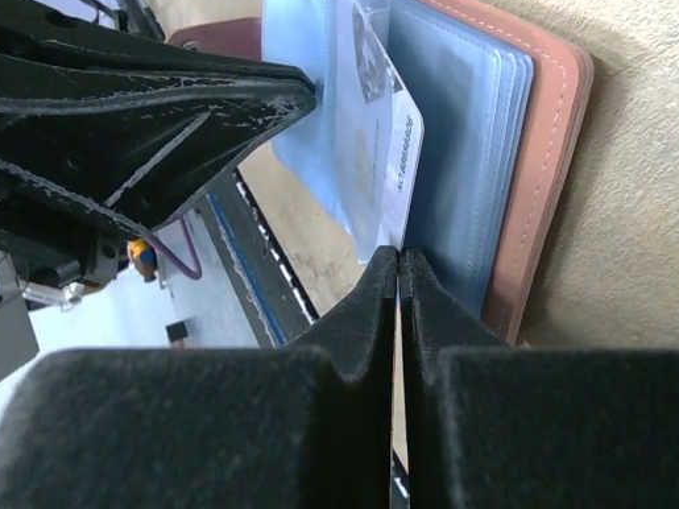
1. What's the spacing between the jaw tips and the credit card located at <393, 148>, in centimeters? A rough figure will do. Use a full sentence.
The straight-line distance between the gripper tips and the credit card located at <393, 148> is 3 cm.
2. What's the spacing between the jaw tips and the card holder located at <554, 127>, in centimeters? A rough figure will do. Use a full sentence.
The straight-line distance between the gripper tips and the card holder located at <554, 127> is 6 cm.
